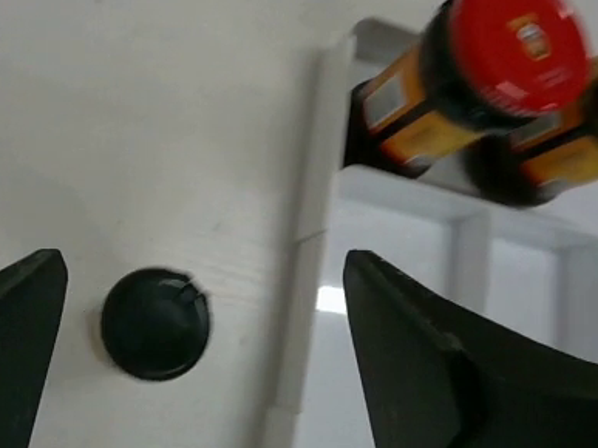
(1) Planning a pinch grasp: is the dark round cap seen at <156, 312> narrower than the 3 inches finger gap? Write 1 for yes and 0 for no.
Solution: 1
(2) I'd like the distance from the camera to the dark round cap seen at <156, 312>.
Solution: Approx. 8.5 inches
